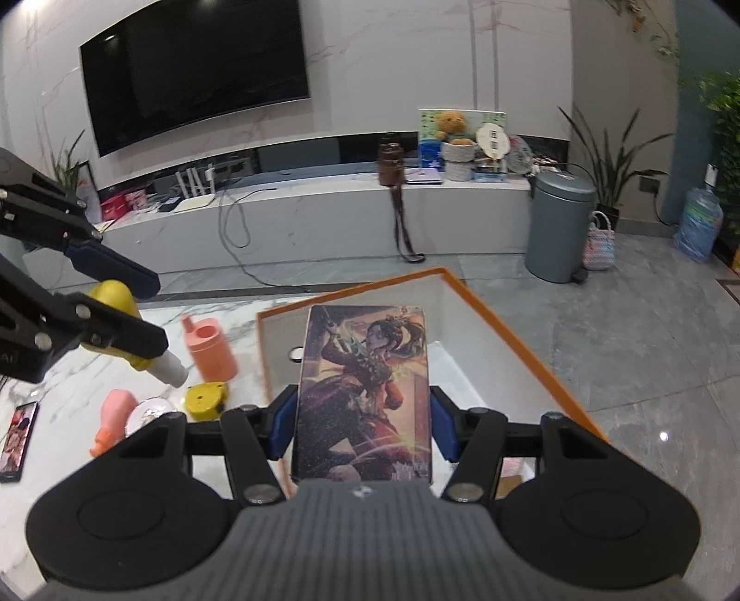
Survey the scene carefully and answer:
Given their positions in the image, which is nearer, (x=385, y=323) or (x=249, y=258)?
(x=385, y=323)

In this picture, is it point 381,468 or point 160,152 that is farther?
point 160,152

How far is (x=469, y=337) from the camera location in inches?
14.23

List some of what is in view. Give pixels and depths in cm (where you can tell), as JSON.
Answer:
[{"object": "yellow tape measure", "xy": [206, 398], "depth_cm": 37.6}, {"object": "picture-covered card box", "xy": [366, 384], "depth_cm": 13.1}, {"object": "phone", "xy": [16, 435]}, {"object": "marble table", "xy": [56, 416]}, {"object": "salmon cup", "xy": [211, 349], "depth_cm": 39.1}, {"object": "orange box", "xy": [519, 346], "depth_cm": 27.7}]

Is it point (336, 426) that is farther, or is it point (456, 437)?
point (336, 426)

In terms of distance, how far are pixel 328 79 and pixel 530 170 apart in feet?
3.145

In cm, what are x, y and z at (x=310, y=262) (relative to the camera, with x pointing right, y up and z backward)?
(-23.8, 21.2, -147.9)

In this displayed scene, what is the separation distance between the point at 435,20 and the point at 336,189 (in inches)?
34.42

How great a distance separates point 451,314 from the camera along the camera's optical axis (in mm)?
389

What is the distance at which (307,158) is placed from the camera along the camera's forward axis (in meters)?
1.507

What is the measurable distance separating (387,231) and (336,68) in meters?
0.754

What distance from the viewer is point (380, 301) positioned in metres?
0.382

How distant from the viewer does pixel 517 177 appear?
1.332 meters

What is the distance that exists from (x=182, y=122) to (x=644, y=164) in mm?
2305

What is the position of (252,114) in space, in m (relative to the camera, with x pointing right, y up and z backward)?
(-0.506, 0.888, -1.320)

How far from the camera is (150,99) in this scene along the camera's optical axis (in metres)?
1.145

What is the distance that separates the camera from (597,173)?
1.235 meters

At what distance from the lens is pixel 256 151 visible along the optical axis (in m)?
1.468
